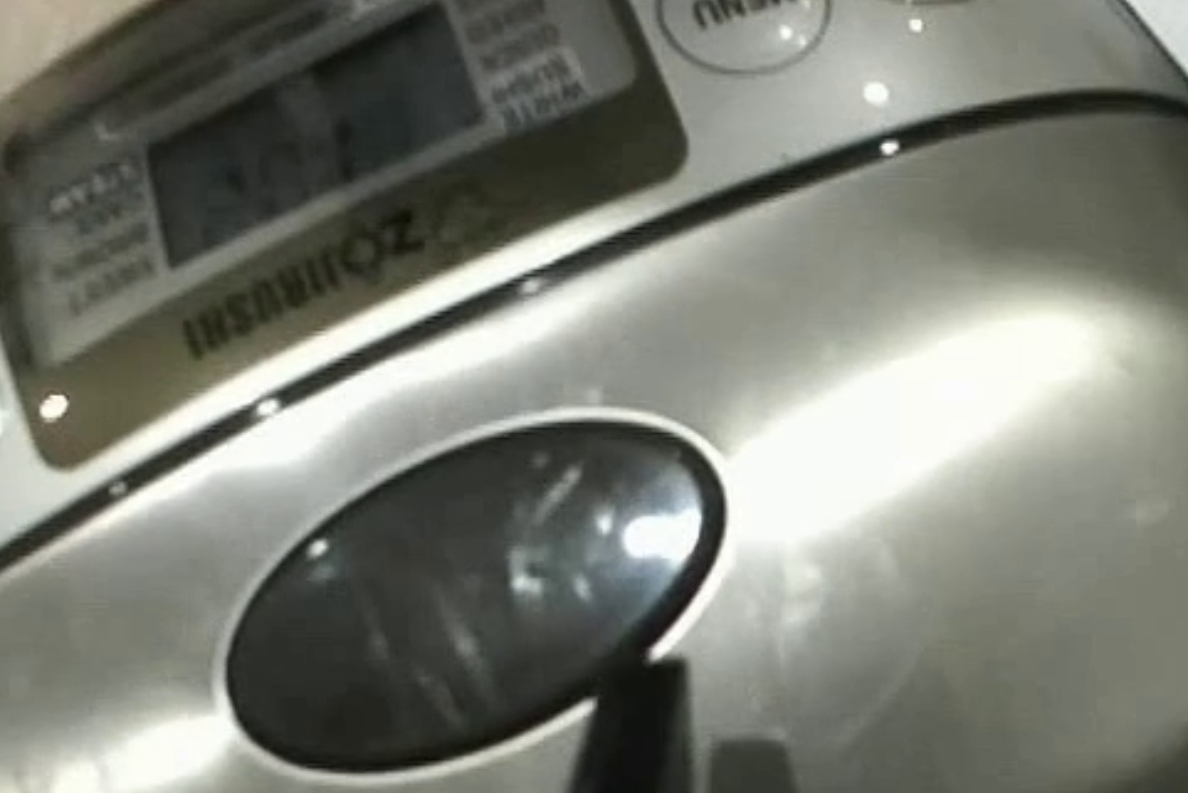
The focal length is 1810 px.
The display near column 342, row 119 is how far from the camera, in cm? 22.0 centimetres
Estimate the physical length of the display near column 342, row 119 from the picture. I need it in cm. 4.1 centimetres
